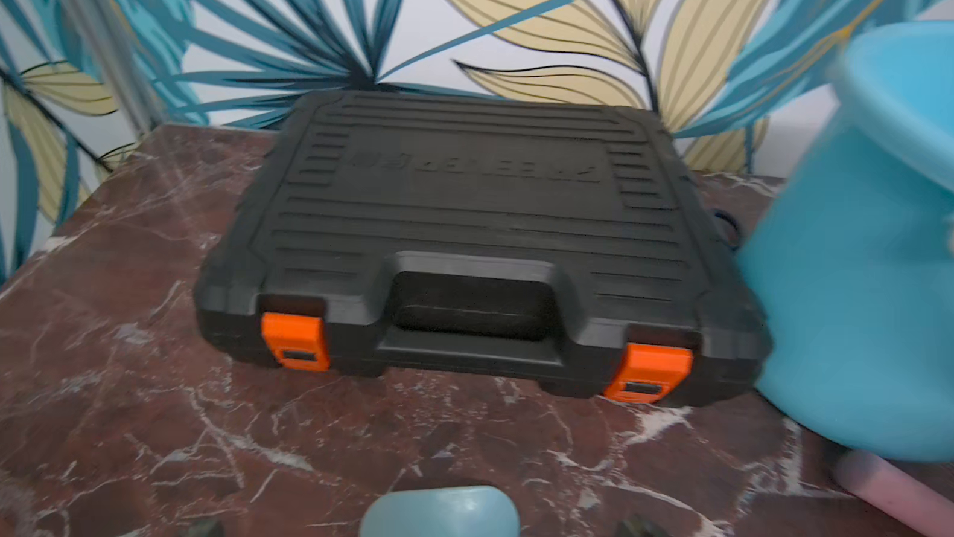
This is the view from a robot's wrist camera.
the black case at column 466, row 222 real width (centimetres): 34.8
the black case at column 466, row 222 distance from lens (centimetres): 29.3
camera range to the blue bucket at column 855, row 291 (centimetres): 21.8
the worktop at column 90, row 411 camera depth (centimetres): 28.7
